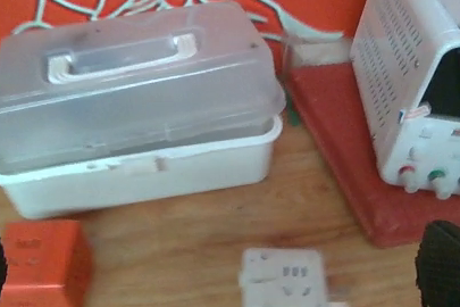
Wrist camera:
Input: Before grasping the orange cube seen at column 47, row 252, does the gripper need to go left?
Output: yes
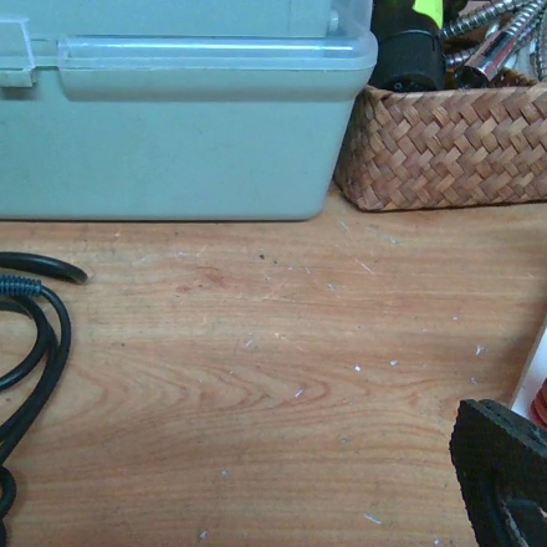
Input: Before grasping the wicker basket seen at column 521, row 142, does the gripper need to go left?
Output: no
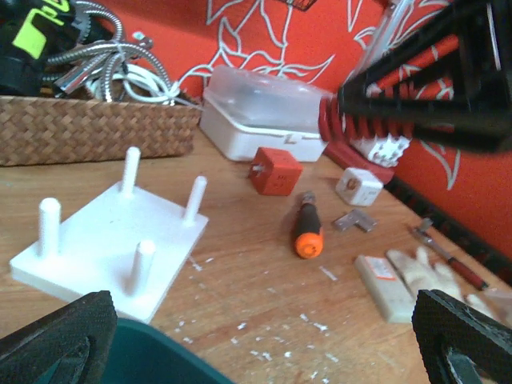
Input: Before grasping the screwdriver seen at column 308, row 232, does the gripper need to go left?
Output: no
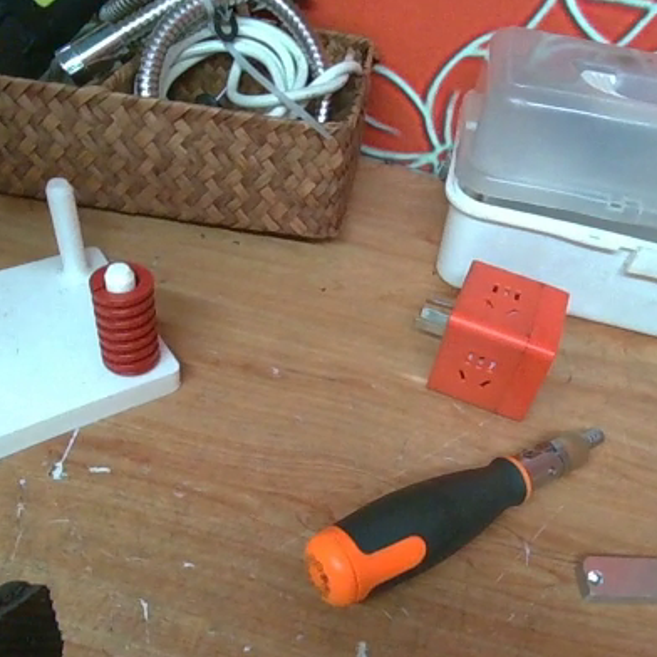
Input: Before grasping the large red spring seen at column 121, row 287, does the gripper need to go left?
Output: yes
